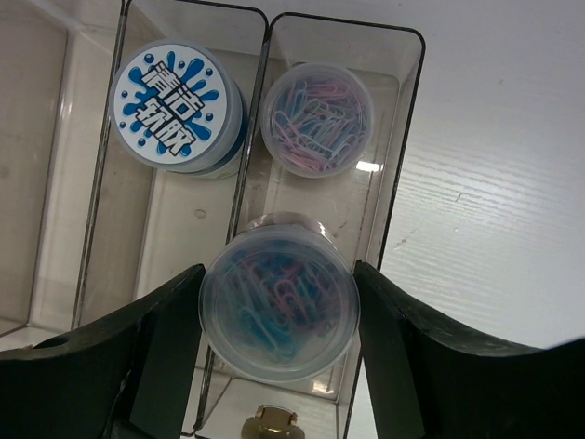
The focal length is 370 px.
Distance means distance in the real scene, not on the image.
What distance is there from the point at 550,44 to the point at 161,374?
0.907ft

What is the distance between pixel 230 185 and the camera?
25.1 cm

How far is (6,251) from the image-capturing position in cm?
27.3

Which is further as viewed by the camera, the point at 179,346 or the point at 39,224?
the point at 39,224

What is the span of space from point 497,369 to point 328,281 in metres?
0.092

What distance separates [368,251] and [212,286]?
0.131 m

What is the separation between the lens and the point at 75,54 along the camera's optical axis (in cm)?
26.0

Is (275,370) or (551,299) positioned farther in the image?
(551,299)

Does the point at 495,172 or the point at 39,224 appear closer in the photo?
the point at 495,172

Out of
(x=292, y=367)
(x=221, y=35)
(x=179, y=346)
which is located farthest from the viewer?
(x=221, y=35)

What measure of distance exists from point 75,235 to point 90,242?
80 mm

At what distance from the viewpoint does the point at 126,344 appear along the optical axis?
7.7 cm

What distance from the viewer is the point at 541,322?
0.758ft

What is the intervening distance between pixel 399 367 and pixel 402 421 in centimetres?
1.2

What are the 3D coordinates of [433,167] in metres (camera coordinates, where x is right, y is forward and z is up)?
(0.091, 0.235, 0.033)

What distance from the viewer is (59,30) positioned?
0.251 meters

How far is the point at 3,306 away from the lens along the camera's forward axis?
27.3cm

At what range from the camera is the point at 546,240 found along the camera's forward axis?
229mm

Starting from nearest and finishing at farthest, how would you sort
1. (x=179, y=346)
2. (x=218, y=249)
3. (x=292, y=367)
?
1. (x=179, y=346)
2. (x=292, y=367)
3. (x=218, y=249)

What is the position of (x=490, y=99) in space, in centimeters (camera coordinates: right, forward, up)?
(12.5, 23.0, 7.5)

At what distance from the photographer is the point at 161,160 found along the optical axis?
0.598 feet

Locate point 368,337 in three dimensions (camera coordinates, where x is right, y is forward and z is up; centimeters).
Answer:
(2.5, 12.2, -3.9)

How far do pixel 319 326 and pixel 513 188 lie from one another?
0.170 m
